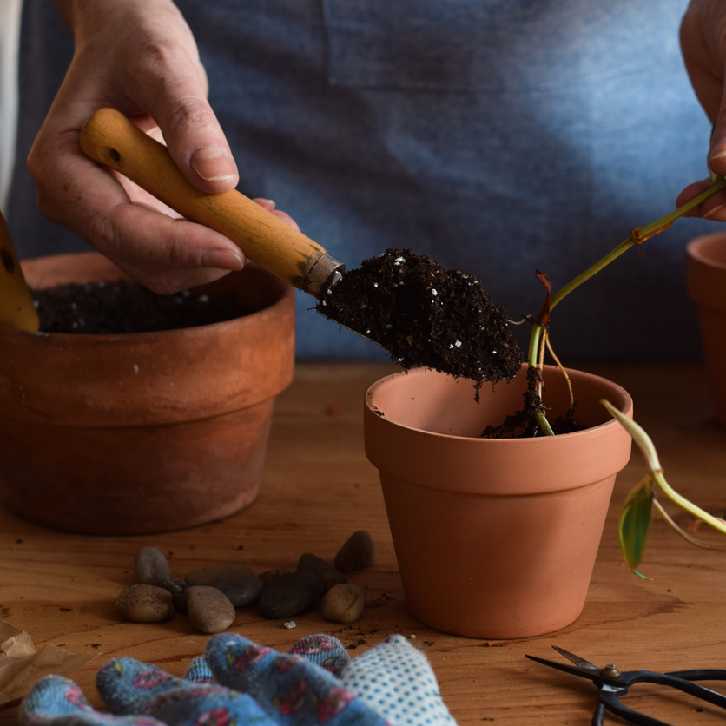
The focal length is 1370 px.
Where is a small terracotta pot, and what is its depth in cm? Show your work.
Location: (492, 499)
Opposite edges: (449, 376), (538, 635)
Apparent size = √((538 − 449)² + (635 − 376)²) = 274 px
Actual size ≈ 10.4 cm
Distance from the camera = focal length × actual size / apparent size = 1370 × 10.4 / 274 = 52.0 cm
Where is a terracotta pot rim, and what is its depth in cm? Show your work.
Location: (163, 333)
Opposite edges: (0, 335), (294, 303)
Apparent size = √((294 − 0)² + (335 − 303)²) = 296 px
Actual size ≈ 12.4 cm
Distance from the camera = focal length × actual size / apparent size = 1370 × 12.4 / 296 = 57.4 cm
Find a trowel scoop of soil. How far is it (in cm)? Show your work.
Location: (344, 299)
Opposite edges: (80, 135), (518, 367)
Apparent size = √((518 − 80)² + (367 − 135)²) = 496 px
Actual size ≈ 19.3 cm
Distance from the camera = focal length × actual size / apparent size = 1370 × 19.3 / 496 = 53.3 cm
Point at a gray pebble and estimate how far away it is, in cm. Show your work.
Location: (217, 574)
Opposite edges: (185, 579), (252, 568)
Apparent size = √((252 − 185)² + (579 − 568)²) = 68 px
Actual size ≈ 2.8 cm
Distance from the camera = focal length × actual size / apparent size = 1370 × 2.8 / 68 = 56.4 cm
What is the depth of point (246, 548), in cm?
60.0
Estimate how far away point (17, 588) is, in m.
0.559
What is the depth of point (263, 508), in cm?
63.8
